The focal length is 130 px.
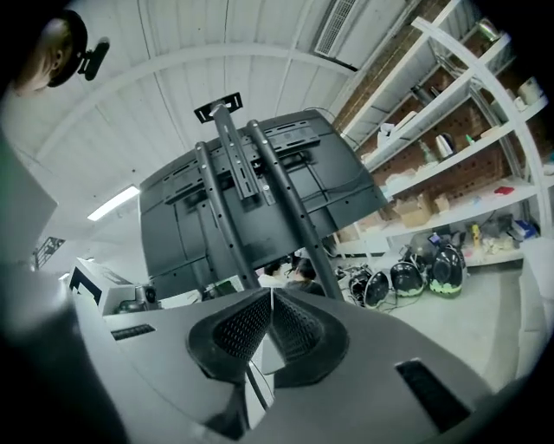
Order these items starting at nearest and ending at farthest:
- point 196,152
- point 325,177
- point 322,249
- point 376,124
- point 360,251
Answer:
1. point 322,249
2. point 196,152
3. point 325,177
4. point 376,124
5. point 360,251

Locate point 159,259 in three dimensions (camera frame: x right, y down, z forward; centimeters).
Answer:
(-50.4, 18.1, 46.2)

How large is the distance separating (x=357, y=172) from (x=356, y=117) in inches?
45.84

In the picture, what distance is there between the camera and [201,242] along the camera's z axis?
1.546 feet

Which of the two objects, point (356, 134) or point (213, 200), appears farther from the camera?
point (356, 134)

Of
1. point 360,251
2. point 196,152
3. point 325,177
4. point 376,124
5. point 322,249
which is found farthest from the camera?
point 360,251

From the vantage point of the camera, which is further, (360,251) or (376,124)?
(360,251)

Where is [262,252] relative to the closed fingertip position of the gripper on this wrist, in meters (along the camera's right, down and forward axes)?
(-0.028, 0.058, 0.317)

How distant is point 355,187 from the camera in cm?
48.3

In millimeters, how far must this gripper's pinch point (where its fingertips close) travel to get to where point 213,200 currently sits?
337

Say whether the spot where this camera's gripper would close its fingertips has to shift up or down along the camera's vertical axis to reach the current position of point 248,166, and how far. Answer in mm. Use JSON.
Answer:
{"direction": "up", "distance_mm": 237}

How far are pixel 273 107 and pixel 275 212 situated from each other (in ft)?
6.907

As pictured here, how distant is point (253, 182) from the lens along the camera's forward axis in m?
0.430

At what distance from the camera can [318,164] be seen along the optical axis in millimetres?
525

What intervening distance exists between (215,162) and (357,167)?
1.989 ft

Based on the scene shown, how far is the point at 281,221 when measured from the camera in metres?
0.449

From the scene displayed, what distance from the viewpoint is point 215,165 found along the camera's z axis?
45.2cm

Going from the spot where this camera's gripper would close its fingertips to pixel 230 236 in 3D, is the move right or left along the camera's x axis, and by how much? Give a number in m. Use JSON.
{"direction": "left", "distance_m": 0.112}

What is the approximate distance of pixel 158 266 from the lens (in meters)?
0.451

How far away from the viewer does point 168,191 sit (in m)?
0.440

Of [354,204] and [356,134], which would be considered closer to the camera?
[354,204]

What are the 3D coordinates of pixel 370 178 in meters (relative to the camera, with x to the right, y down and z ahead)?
(0.443, -0.187, 0.507)

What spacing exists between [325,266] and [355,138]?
195.6cm

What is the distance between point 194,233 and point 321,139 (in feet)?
2.362

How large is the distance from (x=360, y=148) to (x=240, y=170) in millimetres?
2150

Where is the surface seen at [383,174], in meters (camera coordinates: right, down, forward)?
(1.604, -0.647, 1.533)

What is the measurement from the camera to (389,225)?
145.1cm
